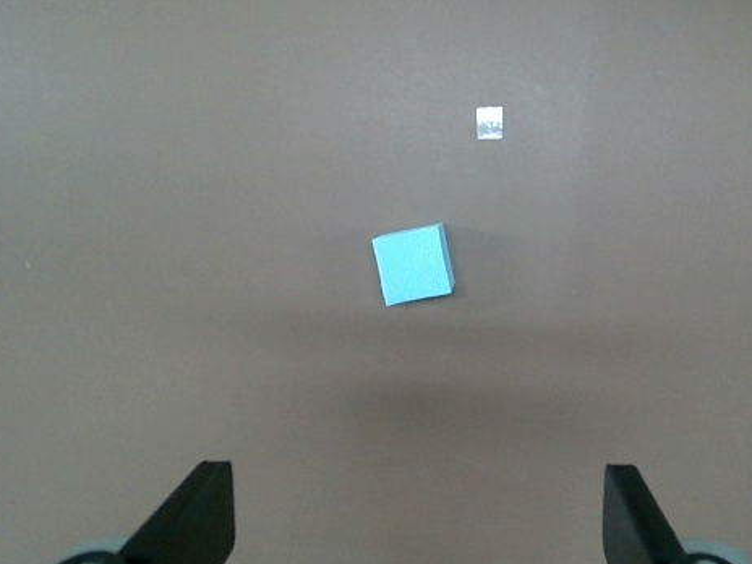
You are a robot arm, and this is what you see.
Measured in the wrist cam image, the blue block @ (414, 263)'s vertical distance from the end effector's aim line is 0.7 centimeters up.
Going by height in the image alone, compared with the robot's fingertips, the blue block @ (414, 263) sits higher.
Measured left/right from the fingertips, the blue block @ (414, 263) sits 3.1 centimeters left.
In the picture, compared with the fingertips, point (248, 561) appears lower.
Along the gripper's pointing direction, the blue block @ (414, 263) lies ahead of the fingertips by 38.3 centimeters.
